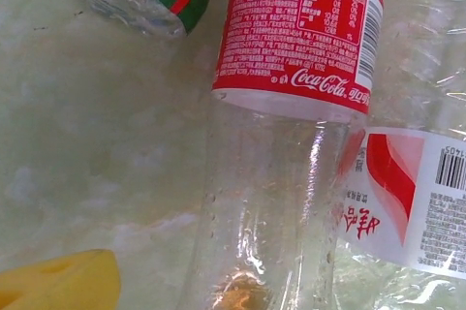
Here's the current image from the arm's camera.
| vertical aim offset for the bottle at (293, 86), gripper frame | up: 24 millimeters |
| the bottle at (293, 86) ahead of fingertips along the approach axis | 45 millimeters |
